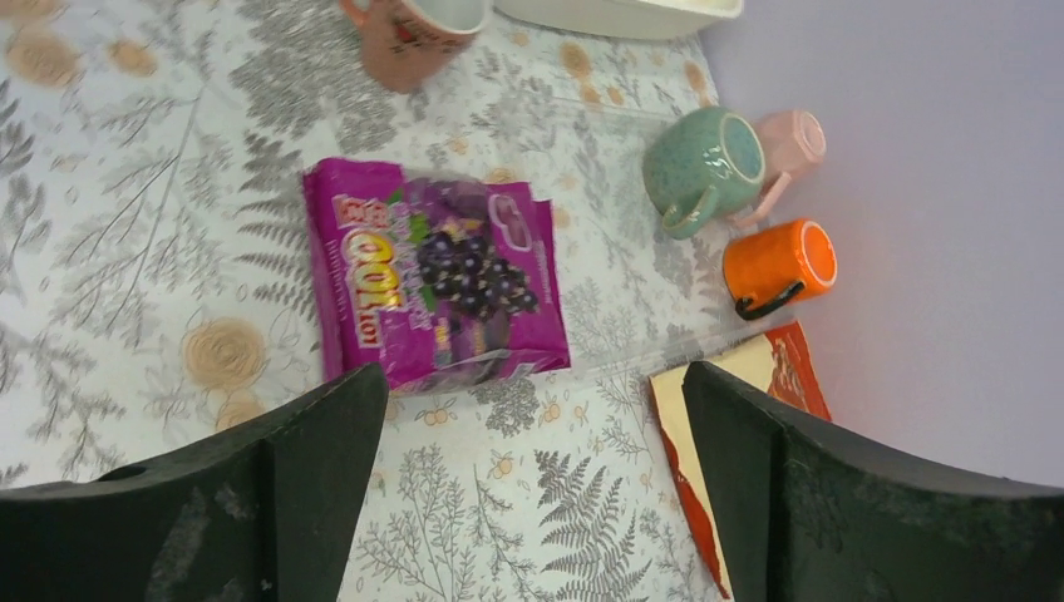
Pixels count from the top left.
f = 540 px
Sliding the orange mug located at (781,269) straight sideways out of the frame, which way is the shorter trip, right or left?
right
If the robot turned its wrist camera as little as possible so that the floral cloth located at (178,99) ended up dead centre, would it turn left or right?
left
